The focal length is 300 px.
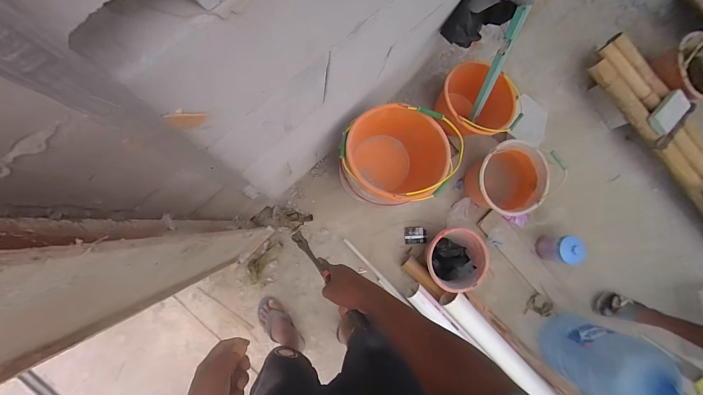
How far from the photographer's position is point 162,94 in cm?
26.0

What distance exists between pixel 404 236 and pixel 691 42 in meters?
1.821

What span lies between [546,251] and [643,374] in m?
0.513

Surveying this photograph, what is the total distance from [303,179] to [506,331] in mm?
1113

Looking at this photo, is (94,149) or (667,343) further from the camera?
(667,343)

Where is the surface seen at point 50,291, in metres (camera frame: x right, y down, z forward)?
(-0.245, 0.077, 0.241)

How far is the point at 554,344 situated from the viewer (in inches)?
46.43

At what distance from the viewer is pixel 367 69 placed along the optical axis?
0.727 m

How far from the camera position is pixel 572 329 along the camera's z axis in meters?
1.163

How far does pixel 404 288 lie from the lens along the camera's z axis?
4.052 ft

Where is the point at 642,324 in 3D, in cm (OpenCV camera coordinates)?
(129.1, 56.4, 130.9)

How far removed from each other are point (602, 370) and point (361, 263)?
3.066 ft

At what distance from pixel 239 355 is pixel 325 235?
0.847m

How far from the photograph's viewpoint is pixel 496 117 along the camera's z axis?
4.276 feet

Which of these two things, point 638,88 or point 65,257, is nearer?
point 65,257

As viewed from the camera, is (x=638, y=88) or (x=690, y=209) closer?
(x=690, y=209)

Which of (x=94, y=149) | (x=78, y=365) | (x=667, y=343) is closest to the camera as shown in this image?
(x=94, y=149)

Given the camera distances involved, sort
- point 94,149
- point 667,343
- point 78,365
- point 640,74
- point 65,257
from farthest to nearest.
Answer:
1. point 640,74
2. point 667,343
3. point 78,365
4. point 94,149
5. point 65,257

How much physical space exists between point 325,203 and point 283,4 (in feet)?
3.394

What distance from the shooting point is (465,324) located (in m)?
1.150

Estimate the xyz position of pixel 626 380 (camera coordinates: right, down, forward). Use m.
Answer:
(0.908, 0.604, 0.977)

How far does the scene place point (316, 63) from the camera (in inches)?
18.22

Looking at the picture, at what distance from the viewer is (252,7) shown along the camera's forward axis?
25.9 centimetres
